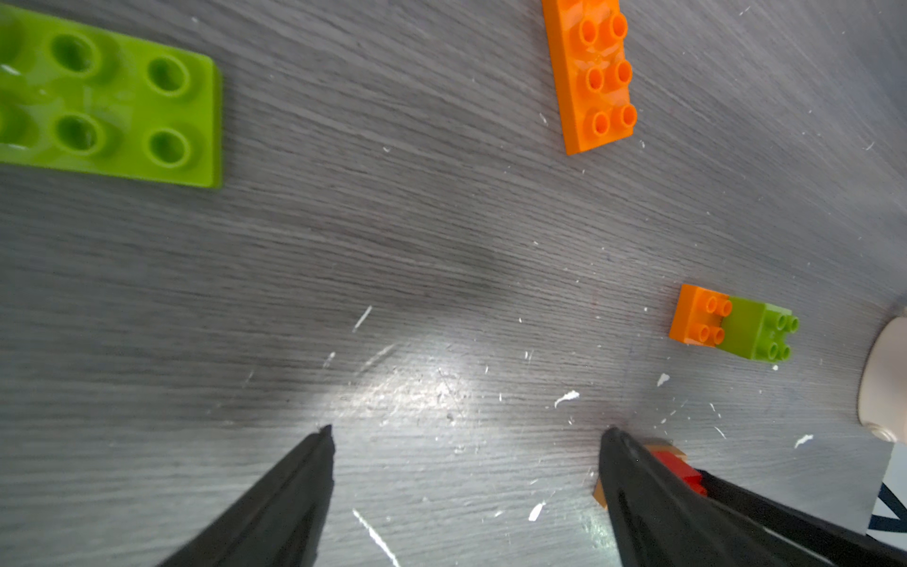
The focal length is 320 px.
1. Check whether the orange oblong brick near (704,305) sits less than 40 centimetres away from the jaw tips. True or false?
True
